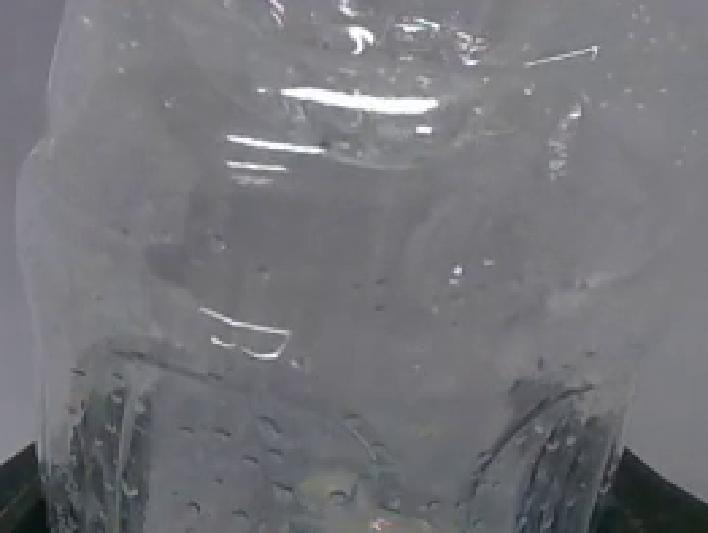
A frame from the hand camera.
In this image, the depth of point (20, 96) is roughly 24.8 inches.
In this image, the depth of point (17, 55) is roughly 24.3 inches.
Looking at point (682, 412) and point (687, 55), the one further back is point (682, 412).
